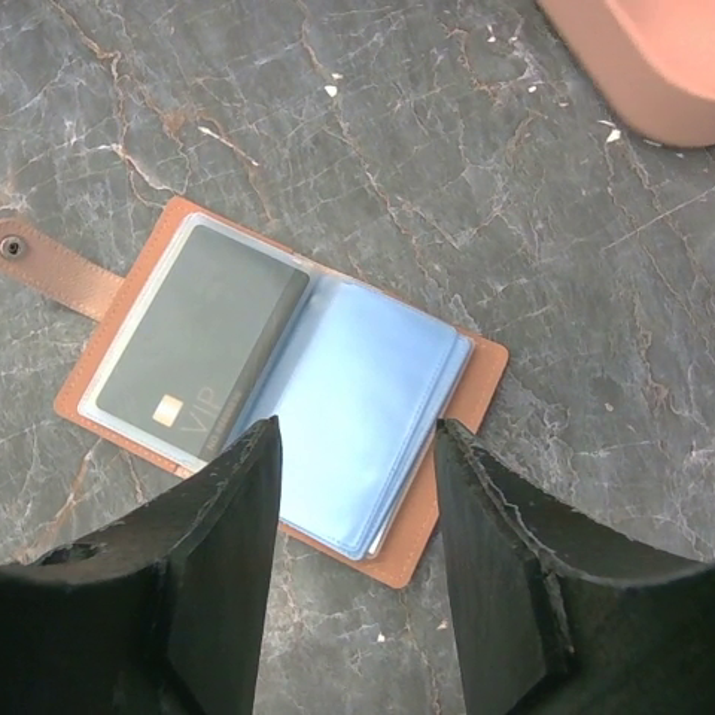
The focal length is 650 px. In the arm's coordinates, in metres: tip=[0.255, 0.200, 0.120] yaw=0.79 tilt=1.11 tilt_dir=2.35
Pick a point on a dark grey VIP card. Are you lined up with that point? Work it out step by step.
Dark grey VIP card: pixel (179, 383)
Where the gripper would land, going straight down: (356, 459)
Error right in the image ≈ -0.071 m
Error up in the image ≈ 0.030 m
Image right, in the arm's axes = (cos(yaw), sin(yaw)) = (cos(0.79), sin(0.79)) = (0.704, 0.710)
Image up, in the arm's axes = (-sin(yaw), cos(yaw)) = (-0.710, 0.704)
Move = error right · image right + error up · image up = -0.071 · (0.704, 0.710) + 0.030 · (-0.710, 0.704) = (-0.071, -0.029) m
Goal = tip + move = (0.255, 0.200) + (-0.071, -0.029) = (0.184, 0.171) m
Length of the move = √((-0.071)² + (-0.029)²) = 0.077 m
Lined up (within 0.02 m)? 0.077 ≥ 0.02, so no
